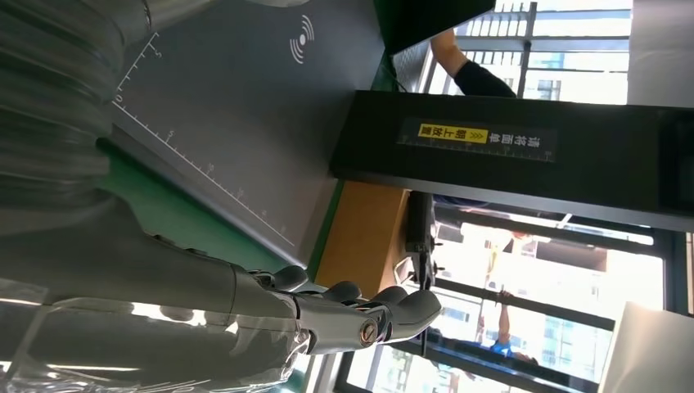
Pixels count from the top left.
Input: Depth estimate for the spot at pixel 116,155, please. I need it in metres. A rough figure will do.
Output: 0.24m
